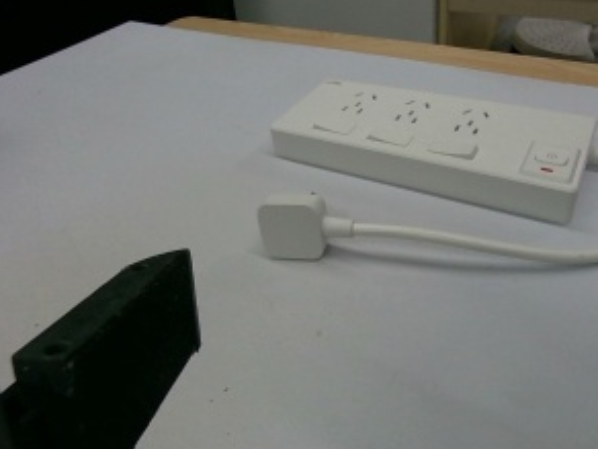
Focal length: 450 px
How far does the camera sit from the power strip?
27.7 cm
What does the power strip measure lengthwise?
20.8 cm
